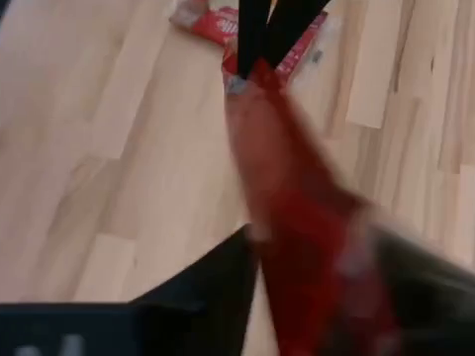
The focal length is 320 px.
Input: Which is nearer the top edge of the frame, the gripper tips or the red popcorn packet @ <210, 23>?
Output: The red popcorn packet @ <210, 23> is closer to the top edge than the gripper tips.
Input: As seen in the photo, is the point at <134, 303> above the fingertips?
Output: No.
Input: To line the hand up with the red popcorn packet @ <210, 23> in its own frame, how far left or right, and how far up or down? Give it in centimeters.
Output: The in-plane displacement from the gripper axis to the red popcorn packet @ <210, 23> amounts to 10cm left and 10cm up.
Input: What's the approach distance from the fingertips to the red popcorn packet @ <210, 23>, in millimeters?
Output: The along-axis distance from the fingertips to the red popcorn packet @ <210, 23> works out to 330mm.
